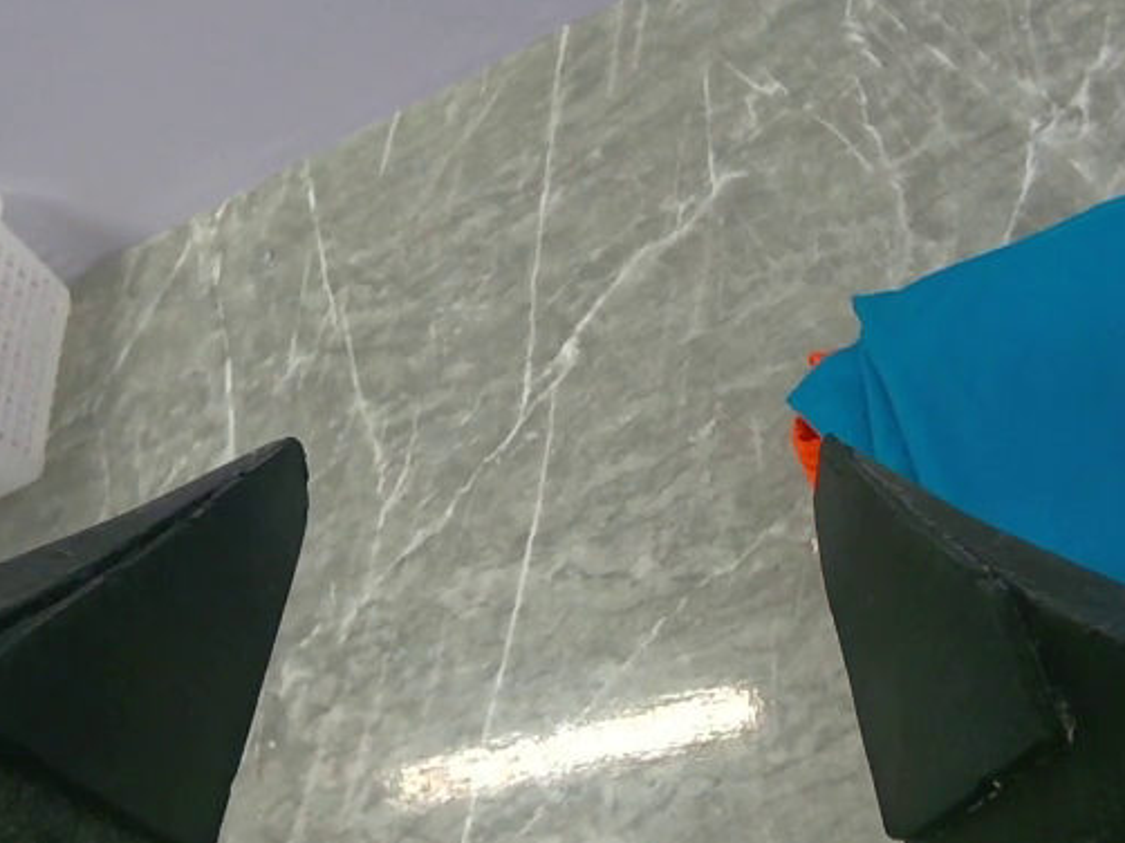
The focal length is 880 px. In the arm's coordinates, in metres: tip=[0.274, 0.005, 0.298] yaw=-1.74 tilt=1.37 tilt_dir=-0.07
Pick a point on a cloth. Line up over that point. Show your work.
Cloth: at (1079, 384)
Where the gripper would land: (872, 668)
Offset right in the image ≈ 0.101 m
Offset up in the image ≈ 0.088 m
Image right, in the arm's axes = (cos(yaw), sin(yaw)) = (cos(-1.74), sin(-1.74)) = (-0.168, -0.986)
Image up, in the arm's axes = (-sin(yaw), cos(yaw)) = (0.986, -0.168)
Move = offset right · image right + offset up · image up = 0.101 · (-0.168, -0.986) + 0.088 · (0.986, -0.168) = (0.070, -0.114) m
Target = tip + move = (0.274, 0.005) + (0.070, -0.114) = (0.344, -0.109) m
Distance to move = √(0.070² + (-0.114)²) = 0.134 m
Already lined up (within 0.02 m)? 0.134 ≥ 0.02, so no
